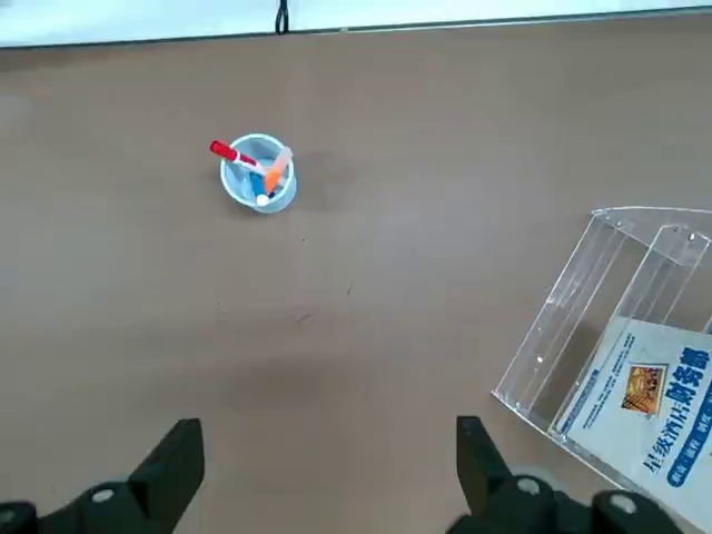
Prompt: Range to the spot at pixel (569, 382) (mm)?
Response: About 641mm

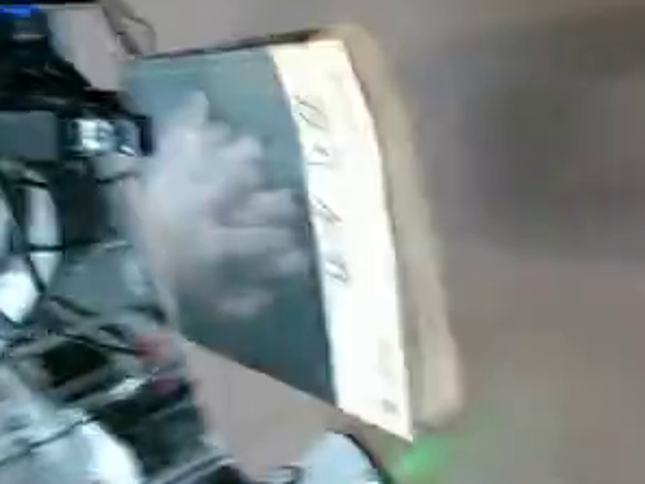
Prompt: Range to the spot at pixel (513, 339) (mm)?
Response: About 801mm

